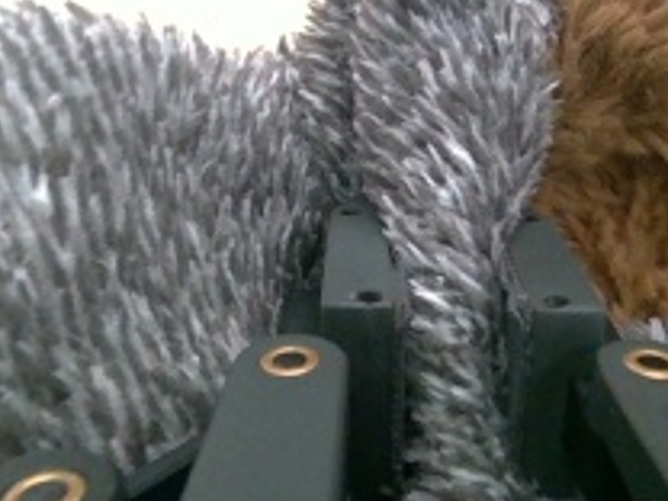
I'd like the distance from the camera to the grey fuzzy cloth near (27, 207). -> Its depth is about 10.1 centimeters.
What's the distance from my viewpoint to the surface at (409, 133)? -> 9.9 centimeters, roughly.
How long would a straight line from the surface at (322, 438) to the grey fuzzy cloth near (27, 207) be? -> Roughly 6.0 centimeters in a straight line.
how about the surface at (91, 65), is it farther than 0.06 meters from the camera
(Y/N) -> Y.
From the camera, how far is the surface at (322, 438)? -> Approximately 6.5 centimeters.
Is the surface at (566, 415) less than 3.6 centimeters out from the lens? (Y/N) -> N.
